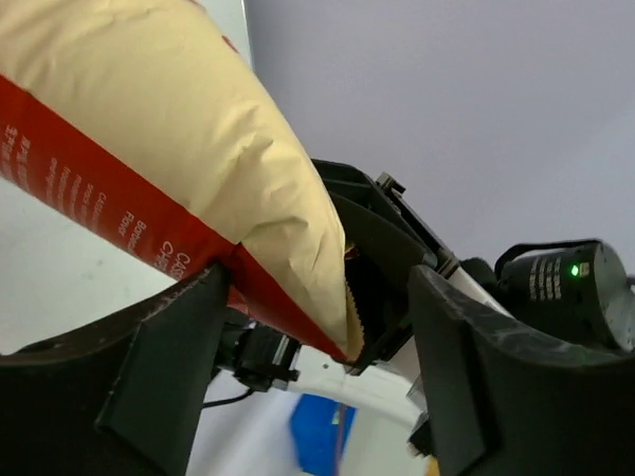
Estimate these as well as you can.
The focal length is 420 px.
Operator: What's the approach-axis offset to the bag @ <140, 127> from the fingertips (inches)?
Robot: 0.7 in
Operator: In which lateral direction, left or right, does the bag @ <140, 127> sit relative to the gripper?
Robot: left
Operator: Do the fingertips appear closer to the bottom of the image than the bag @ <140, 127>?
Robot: yes
